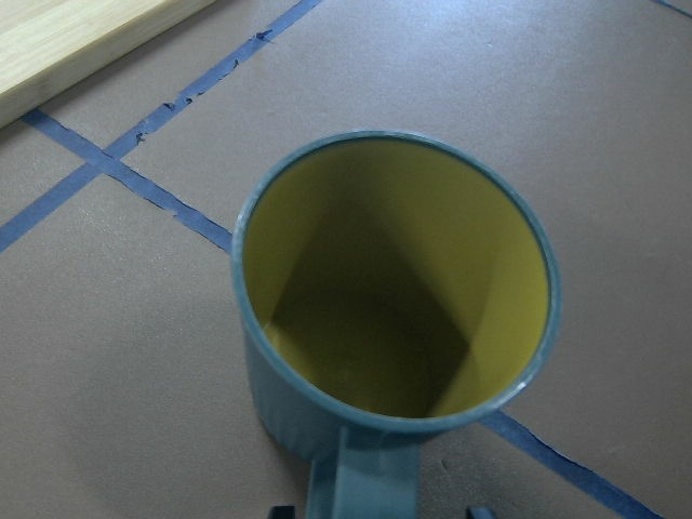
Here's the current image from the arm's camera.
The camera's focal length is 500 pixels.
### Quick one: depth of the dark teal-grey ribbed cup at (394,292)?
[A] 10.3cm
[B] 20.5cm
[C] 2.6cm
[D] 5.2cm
[B] 20.5cm

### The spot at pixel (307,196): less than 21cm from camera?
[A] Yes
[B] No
[A] Yes

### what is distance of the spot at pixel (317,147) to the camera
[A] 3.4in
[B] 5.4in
[B] 5.4in

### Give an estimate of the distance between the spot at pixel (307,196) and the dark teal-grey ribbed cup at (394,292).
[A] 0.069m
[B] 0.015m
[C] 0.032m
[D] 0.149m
[A] 0.069m

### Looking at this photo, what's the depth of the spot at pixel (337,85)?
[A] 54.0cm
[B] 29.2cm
[B] 29.2cm

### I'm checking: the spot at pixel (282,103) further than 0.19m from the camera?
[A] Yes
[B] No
[A] Yes

